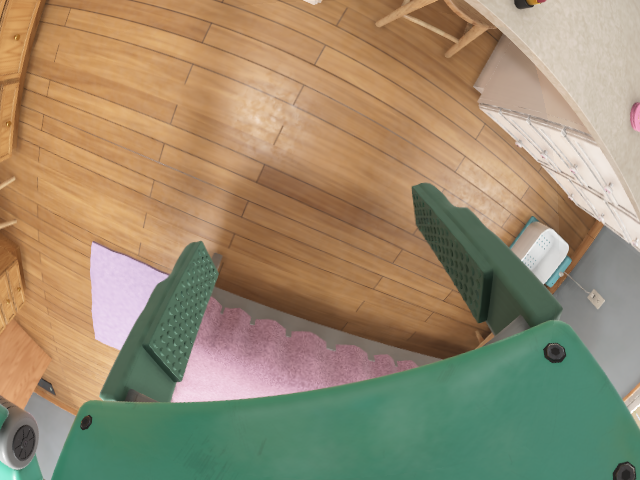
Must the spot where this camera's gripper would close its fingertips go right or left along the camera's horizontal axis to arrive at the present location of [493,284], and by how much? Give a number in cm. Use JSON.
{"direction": "right", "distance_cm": 5.6}

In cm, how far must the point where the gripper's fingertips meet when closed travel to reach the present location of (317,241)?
126.1

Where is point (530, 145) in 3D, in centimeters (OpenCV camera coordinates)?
(83.2, -37.4, 96.3)

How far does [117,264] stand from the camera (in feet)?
4.612

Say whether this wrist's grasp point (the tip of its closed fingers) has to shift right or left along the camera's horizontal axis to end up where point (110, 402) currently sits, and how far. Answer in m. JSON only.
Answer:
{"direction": "left", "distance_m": 0.042}

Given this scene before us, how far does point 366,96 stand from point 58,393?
4.099 metres

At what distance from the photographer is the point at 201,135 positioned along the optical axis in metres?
1.133

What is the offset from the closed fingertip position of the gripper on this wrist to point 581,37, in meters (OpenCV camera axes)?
(0.464, -0.351, 0.158)

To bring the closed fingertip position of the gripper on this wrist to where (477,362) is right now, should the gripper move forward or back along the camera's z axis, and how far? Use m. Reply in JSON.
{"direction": "back", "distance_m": 0.104}

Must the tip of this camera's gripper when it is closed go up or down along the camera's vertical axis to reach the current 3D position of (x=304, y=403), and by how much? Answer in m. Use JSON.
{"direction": "down", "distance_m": 0.030}

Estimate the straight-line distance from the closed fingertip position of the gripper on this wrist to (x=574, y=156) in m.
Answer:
0.997

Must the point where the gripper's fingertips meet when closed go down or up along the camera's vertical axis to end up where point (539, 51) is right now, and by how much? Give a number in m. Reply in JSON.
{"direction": "up", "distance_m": 0.297}

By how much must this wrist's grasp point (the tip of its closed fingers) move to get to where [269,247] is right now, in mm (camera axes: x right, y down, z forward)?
(-231, 39, 1265)

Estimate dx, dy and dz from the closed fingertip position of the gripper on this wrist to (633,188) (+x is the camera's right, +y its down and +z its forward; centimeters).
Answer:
(77.2, -12.2, 30.5)

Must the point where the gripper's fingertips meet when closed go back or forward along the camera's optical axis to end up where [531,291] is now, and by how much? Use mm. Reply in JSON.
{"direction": "back", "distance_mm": 83}

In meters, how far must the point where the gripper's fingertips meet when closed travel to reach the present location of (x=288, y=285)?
1.409

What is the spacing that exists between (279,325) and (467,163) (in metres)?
1.093

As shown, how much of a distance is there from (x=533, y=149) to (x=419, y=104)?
52.3 centimetres

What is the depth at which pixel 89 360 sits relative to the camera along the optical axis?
1.870 m

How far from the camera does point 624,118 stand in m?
0.370
